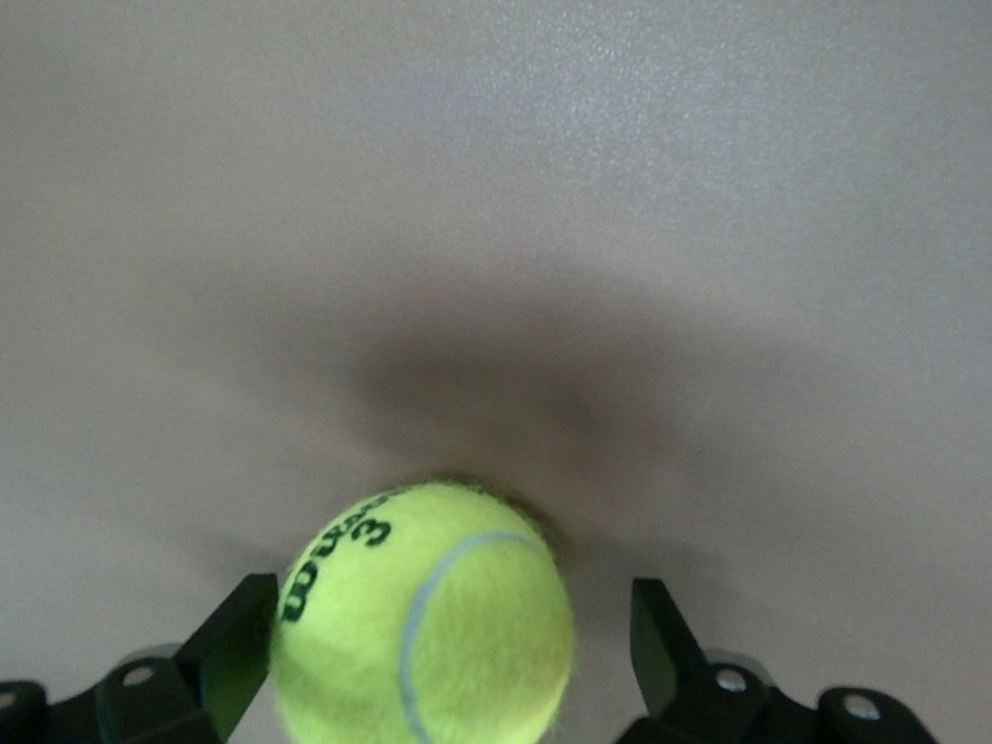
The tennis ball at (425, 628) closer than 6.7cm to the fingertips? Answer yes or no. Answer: Yes
